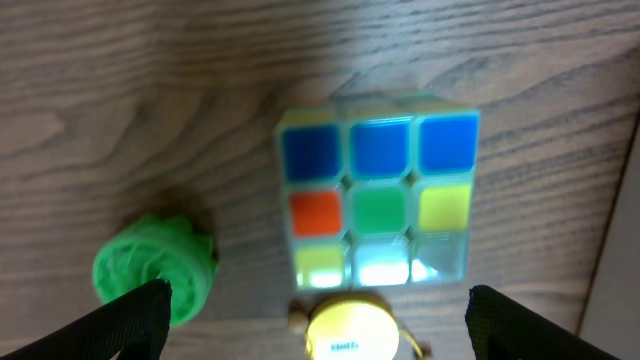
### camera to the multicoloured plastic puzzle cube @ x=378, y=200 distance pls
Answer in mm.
94 millimeters

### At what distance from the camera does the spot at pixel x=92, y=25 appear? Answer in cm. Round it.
13 centimeters

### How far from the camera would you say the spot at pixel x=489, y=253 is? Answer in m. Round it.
0.17 meters

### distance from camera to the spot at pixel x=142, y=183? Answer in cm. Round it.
15 centimeters

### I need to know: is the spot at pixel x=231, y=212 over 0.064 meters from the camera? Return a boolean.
true

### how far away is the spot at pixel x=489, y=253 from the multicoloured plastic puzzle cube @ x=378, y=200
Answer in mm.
106 millimeters

